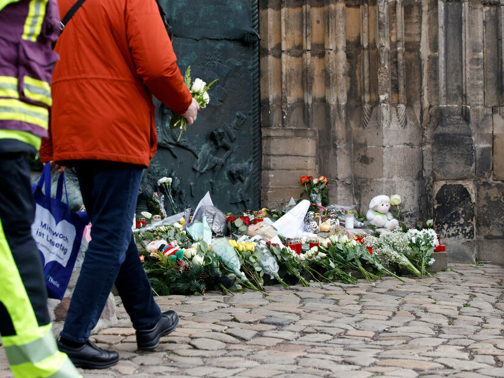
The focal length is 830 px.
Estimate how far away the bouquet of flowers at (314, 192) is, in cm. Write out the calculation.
Endpoints: (322, 175), (322, 206)
Actual size ≈ 30.1 cm
Apparent size = 206 − 175 = 31 px
Depth = focal length × actual size / apparent size = 830 × 30.1 / 31 = 805.9 cm
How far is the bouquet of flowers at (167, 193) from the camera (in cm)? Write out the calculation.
Endpoints: (165, 176), (172, 213)
Actual size ≈ 35.9 cm
Apparent size = √((172 − 165)² + (213 − 176)²) = 38 px
Depth = focal length × actual size / apparent size = 830 × 35.9 / 38 = 784.1 cm
